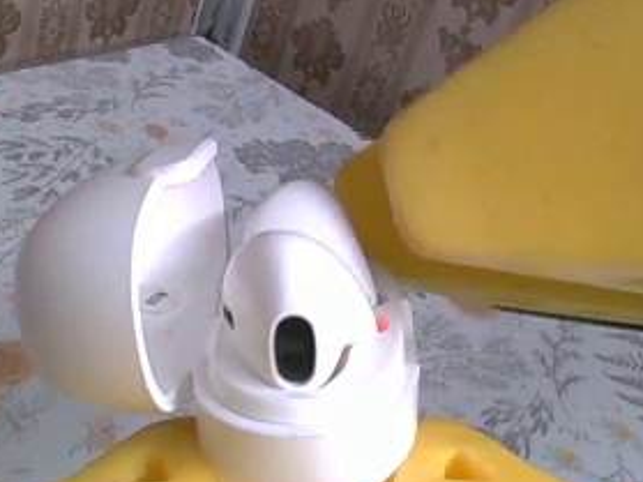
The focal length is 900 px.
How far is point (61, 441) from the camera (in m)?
0.433
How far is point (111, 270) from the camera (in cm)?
7.5
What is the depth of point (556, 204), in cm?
8.6
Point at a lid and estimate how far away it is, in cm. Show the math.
Position in the image: (123, 261)
Opposite edges: (120, 169), (120, 409)
Size in the image = 409 − 169 = 240 px
Actual size ≈ 2.2 cm
Distance = focal length × actual size ÷ size in the image = 900 × 2.2 ÷ 240 = 8.3 cm
